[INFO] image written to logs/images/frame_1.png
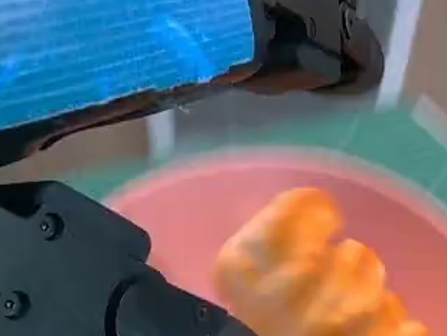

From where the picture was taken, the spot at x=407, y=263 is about 28 cm away.
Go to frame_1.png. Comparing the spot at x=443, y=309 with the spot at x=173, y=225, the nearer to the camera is the spot at x=443, y=309.
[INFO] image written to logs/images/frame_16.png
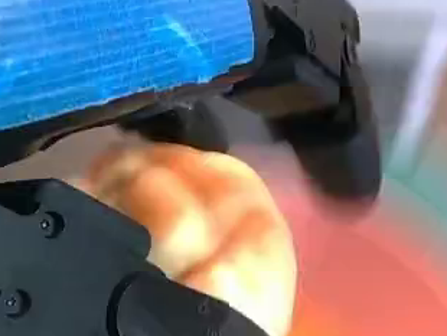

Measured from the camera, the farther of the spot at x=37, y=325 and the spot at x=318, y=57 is the spot at x=318, y=57.
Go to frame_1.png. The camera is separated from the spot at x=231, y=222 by 31 cm.
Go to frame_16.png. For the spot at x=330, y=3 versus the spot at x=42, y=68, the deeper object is the spot at x=330, y=3.
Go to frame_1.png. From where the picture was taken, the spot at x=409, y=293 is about 27 cm away.
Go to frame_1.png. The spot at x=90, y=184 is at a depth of 44 cm.
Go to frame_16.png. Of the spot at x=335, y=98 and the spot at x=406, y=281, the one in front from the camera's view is the spot at x=335, y=98.
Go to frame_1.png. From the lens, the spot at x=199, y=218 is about 30 cm away.
